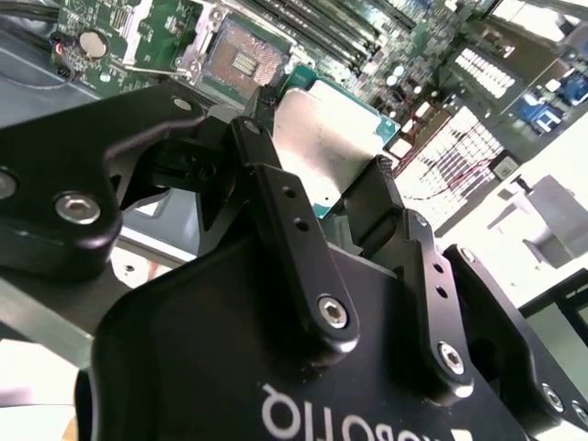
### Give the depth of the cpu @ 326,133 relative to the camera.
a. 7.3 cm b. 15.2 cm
b

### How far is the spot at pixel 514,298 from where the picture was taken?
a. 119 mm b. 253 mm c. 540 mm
c

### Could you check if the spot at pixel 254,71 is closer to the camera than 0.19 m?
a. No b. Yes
a

